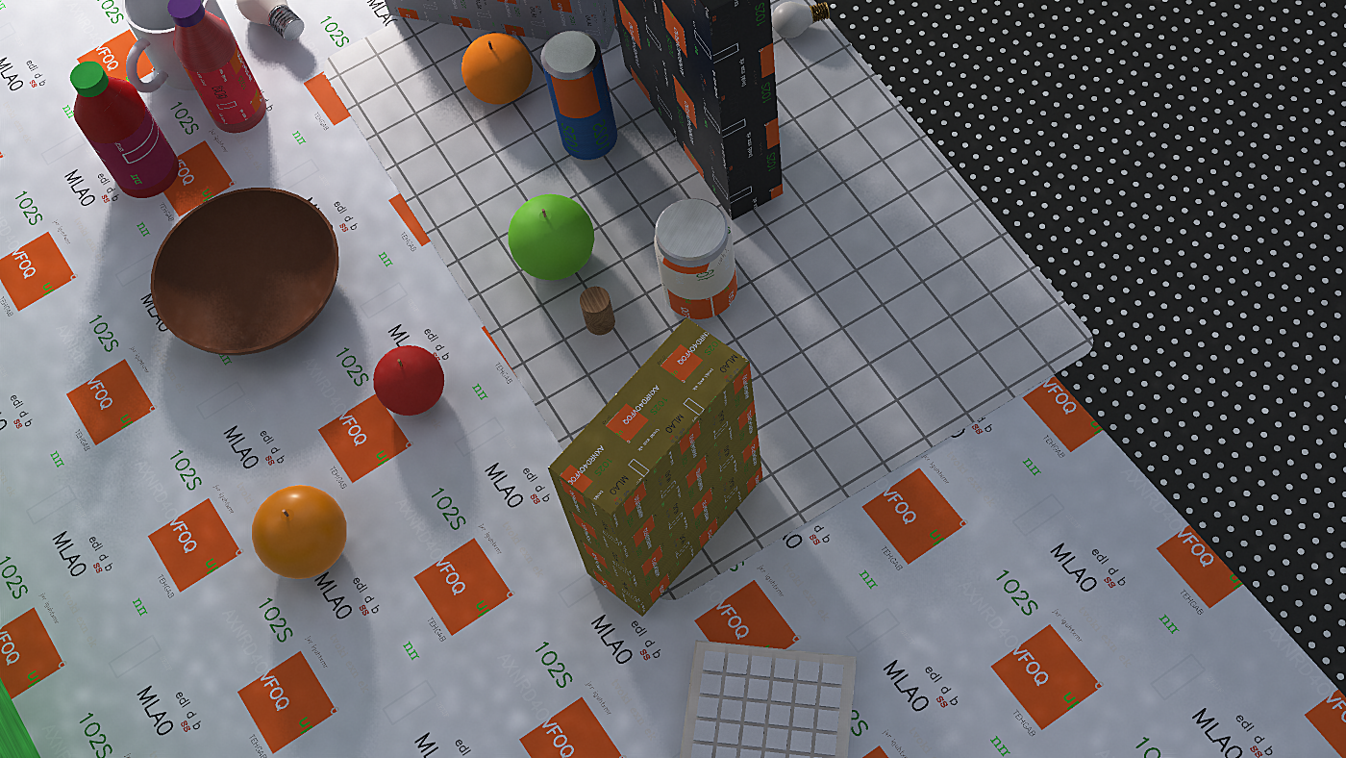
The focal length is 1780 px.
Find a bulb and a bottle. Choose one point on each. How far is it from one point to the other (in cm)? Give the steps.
Bulb: at (273, 16), depth ~ 174.0 cm
Bottle: at (216, 66), depth ~ 163.4 cm
Offset in the image plane ~ 7.3 cm
Depth offset = 174.0 - 163.4 = 10.6 cm
Total distance = sqrt(offset in the image plane**2 + depth offset**2) = sqrt(7.3**2 + 10.6**2) = 12.9 cm
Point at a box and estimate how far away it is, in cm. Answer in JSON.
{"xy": [661, 466], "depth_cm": 129.2}
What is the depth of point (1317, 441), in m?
2.47
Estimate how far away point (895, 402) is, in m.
1.53
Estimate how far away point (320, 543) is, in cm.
145.4
